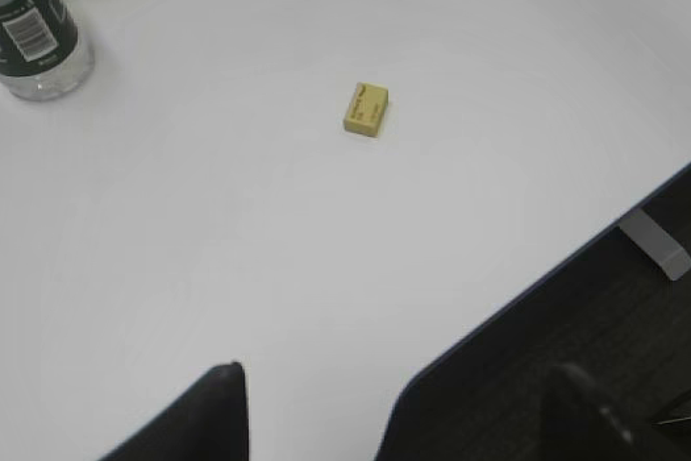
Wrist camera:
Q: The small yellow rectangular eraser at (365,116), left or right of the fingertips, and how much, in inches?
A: 0.5 in left.
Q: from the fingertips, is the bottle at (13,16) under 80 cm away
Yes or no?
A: Yes.
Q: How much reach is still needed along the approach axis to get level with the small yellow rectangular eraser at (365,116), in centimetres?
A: Around 29.9 cm.
